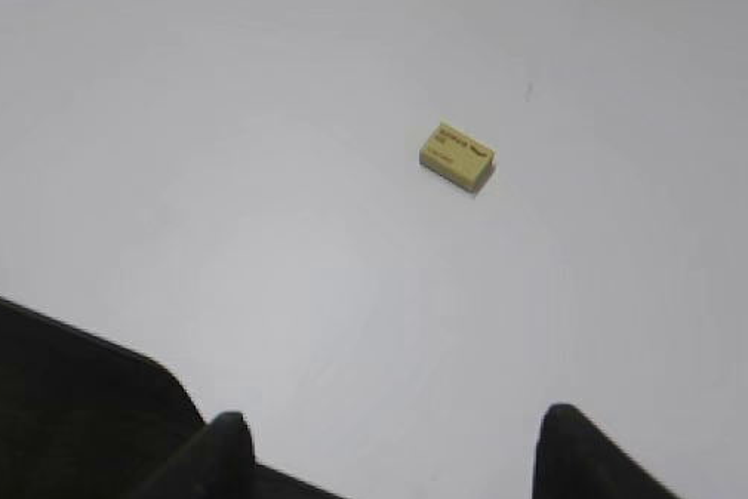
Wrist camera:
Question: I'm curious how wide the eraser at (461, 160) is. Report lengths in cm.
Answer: 2.3 centimeters.

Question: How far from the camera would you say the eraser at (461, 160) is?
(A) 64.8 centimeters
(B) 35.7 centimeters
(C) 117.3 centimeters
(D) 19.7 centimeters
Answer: B

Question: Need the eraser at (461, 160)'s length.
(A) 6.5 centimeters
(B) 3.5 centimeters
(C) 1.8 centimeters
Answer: B

